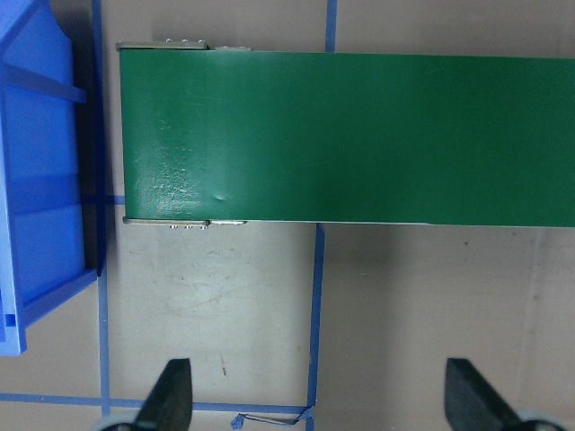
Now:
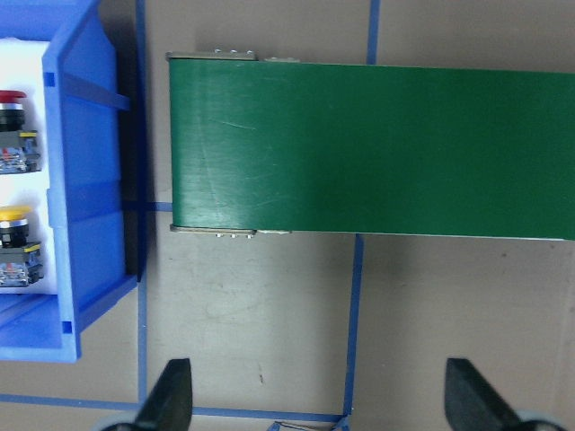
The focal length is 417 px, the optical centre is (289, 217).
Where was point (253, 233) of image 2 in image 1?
[207, 223]
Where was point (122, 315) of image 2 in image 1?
[80, 309]
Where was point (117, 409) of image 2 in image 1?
[80, 403]
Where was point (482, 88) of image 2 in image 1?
[434, 76]
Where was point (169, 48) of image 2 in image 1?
[124, 40]
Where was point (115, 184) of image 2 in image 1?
[71, 178]
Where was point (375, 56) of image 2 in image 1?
[333, 44]
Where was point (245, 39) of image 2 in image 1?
[202, 30]
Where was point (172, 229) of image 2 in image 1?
[124, 221]
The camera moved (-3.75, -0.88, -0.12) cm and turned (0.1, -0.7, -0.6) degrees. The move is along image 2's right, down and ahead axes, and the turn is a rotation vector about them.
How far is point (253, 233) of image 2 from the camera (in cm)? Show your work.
In image 1: (207, 223)
Lens distortion: small
With the camera's turn undone = (207, 223) rotated by (-0.1, 0.7, 0.6) degrees = (212, 223)
Parallax in x = 212 - 253 = -41 px
Pixels from centre = 212 - 289 = -77 px
Depth = (focal length × move right - pixels from centre × move ahead) / parallax = (417 × (-3.75) - (-77) × (-0.12)) / (-41) = (-1563.75 - 9.24) / (-41) = -1572.99 / (-41) = 38.4 cm
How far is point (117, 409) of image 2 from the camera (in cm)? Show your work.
In image 1: (80, 403)
Lens distortion: small
With the camera's turn undone = (80, 403) rotated by (-0.1, 0.7, 0.6) degrees = (84, 401)
Parallax in x = 84 - 117 = -33 px
Pixels from centre = 84 - 289 = -205 px
Depth = (focal length × move right - pixels from centre × move ahead) / parallax = (417 × (-3.75) - (-205) × (-0.12)) / (-33) = (-1563.75 - 24.6) / (-33) = -1588.35 / (-33) = 48.1 cm
